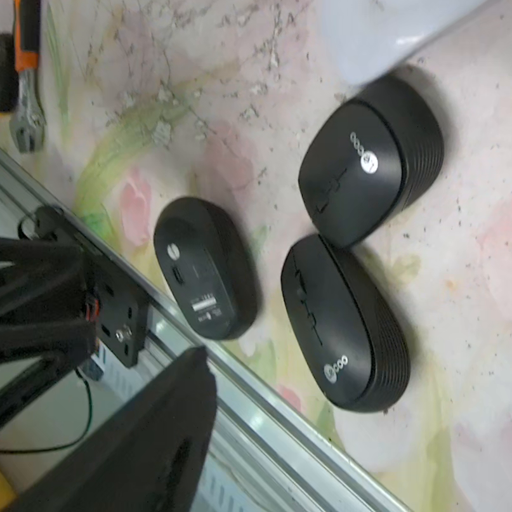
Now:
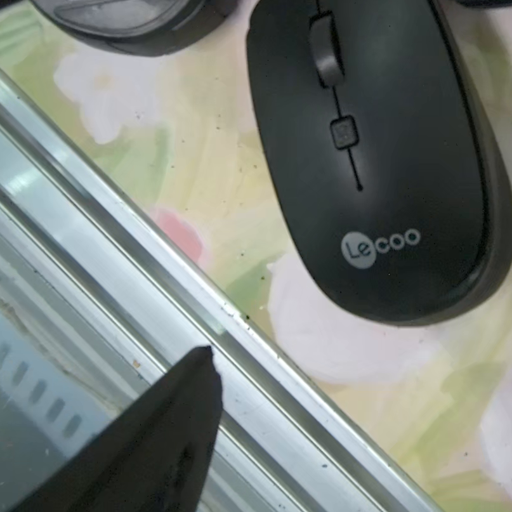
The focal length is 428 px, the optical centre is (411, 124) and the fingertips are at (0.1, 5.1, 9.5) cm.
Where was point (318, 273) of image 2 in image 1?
[323, 391]
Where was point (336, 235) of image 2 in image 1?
[321, 368]
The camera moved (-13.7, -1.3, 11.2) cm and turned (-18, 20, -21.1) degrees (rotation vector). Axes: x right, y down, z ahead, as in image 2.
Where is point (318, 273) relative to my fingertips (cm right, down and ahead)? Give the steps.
Same point in image 1: (323, 391)
Lens distortion: small
Corrected for the turn = (323, 391) rotated by (18, -20, 21.1) degrees = (98, 184)
Shift in x = 98 - 318 = -220 px
Pixels from centre = 98 - 411 = -313 px
Depth = (focal length * move right - pixels from centre * move ahead) / shift = (428 * (-13.7) - (-313) * 11.2) / (-220) = (-5863.6 - (-3505.6)) / (-220) = -2358 / (-220) = 10.7 cm
Right of the camera: about -2.3 cm
Down from the camera: about 3.5 cm
Offset = (right, down, depth) - fingertips = (-2.3, 3.5, 10.7) - (0.1, 5.1, 9.5) = (-2.4, -1.6, 1.2) cm
Would closing now pinch that exact spot? no
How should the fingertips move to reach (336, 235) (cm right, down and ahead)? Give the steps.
Same point in image 1: (321, 368)
Lens distortion: small
Corrected for the turn = (321, 368) rotated by (18, -20, 21.1) degrees = (101, 163)
Shift in x = 101 - 336 = -235 px
Pixels from centre = 101 - 411 = -310 px
Depth = (focal length * move right - pixels from centre * move ahead) / shift = (428 * (-13.7) - (-310) * 11.2) / (-235) = (-5863.6 - (-3472)) / (-235) = -2391.6 / (-235) = 10.2 cm
Right of the camera = (x - centre x) * depth / focal length = (336 - 411) * 10.2 / 428 = -1.8 cm
Down from the camera = (y - centre y) * depth / focal length = (235 - 124) * 10.2 / 428 = 2.6 cm
Offset = (right, down, depth) - fingertips = (-1.8, 2.6, 10.2) - (0.1, 5.1, 9.5) = (-1.9, -2.5, 0.7) cm
Would closing now pinch that exact spot? no
